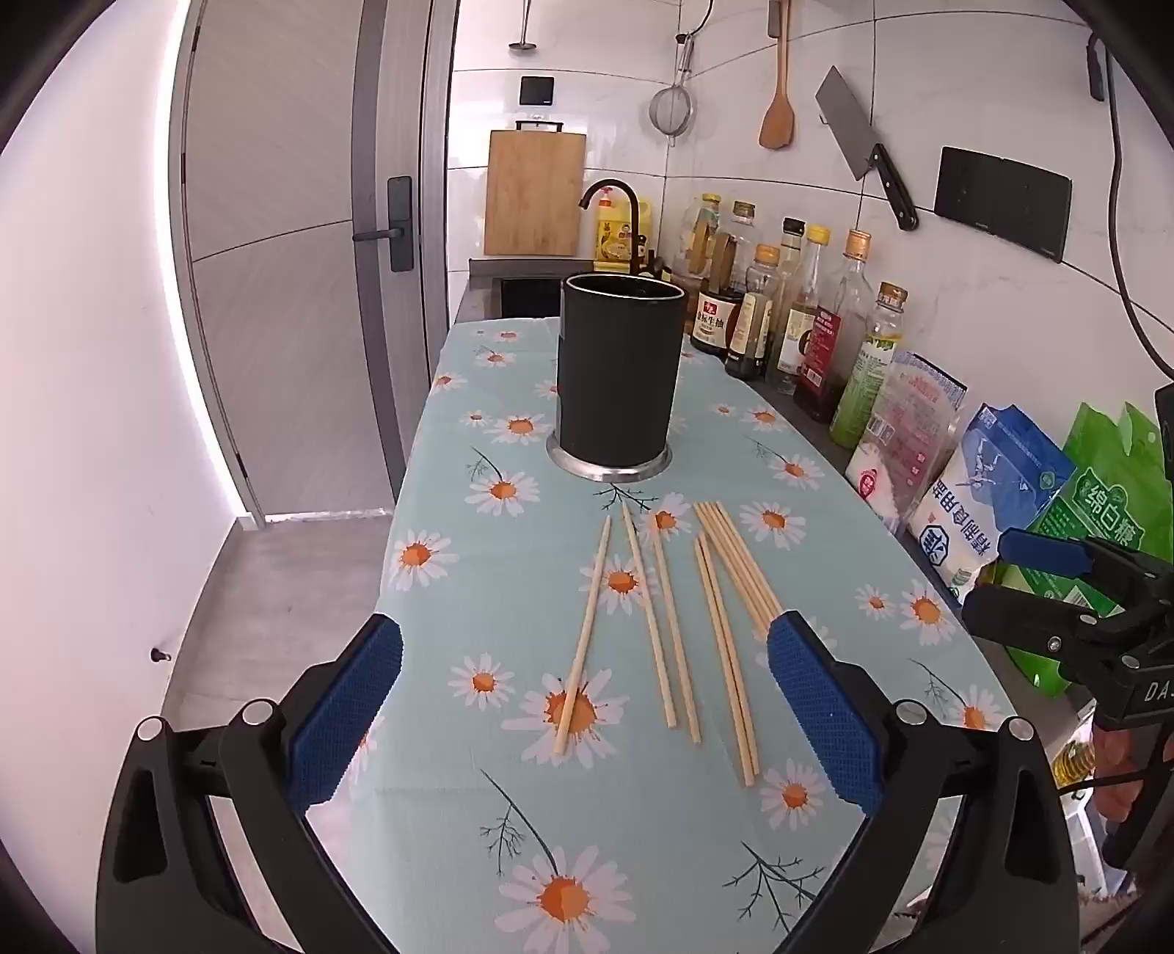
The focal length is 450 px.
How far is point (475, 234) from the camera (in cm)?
107.5
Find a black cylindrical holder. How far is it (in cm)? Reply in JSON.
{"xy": [621, 329], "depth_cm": 32.6}
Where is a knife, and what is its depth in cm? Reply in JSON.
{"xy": [862, 147], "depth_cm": 37.9}
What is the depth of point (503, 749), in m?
0.21
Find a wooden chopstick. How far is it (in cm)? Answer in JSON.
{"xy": [596, 571], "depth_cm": 31.3}
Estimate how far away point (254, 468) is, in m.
1.35
